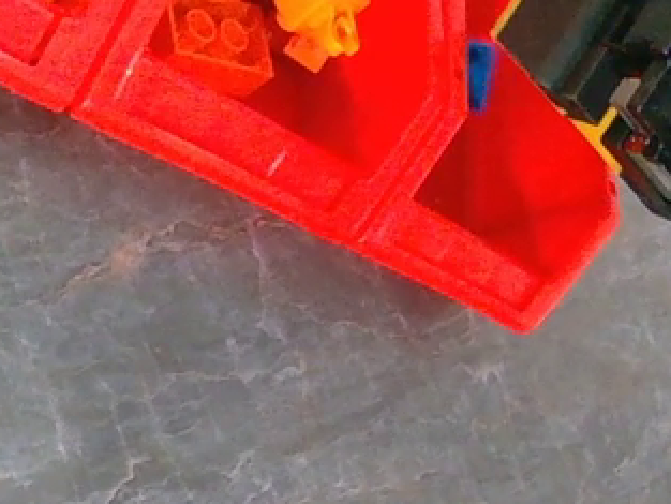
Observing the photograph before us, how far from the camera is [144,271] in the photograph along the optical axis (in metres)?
0.297

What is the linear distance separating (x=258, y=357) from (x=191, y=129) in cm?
9.1

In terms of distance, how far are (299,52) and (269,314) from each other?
10.8 cm

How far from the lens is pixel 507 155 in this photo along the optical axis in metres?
0.444

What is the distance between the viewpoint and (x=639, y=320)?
55.9 cm

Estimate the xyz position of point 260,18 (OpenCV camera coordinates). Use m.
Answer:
(-0.031, -0.093, 0.344)

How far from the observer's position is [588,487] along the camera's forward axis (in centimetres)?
45.3

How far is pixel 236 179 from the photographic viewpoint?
0.300 meters

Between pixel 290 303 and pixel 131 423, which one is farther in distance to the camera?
pixel 290 303

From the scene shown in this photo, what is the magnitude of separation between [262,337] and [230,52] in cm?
11.1

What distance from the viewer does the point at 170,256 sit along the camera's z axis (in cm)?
30.7

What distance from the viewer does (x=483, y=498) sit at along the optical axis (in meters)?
0.389

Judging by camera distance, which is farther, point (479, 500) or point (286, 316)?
point (479, 500)

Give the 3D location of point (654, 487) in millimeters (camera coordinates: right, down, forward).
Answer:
(190, 141, 504)

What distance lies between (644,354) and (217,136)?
0.367m

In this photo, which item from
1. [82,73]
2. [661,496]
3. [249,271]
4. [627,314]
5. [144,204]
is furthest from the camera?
[627,314]

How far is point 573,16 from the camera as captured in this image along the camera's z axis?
0.300m

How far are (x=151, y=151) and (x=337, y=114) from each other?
3.87 inches

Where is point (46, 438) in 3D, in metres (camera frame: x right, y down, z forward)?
(-0.089, 0.057, 0.250)

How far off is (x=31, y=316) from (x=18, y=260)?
1.9cm

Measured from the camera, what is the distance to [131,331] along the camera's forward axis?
28.5 centimetres

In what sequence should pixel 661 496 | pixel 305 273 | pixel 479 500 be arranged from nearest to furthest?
pixel 305 273 → pixel 479 500 → pixel 661 496

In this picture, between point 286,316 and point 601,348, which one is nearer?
point 286,316
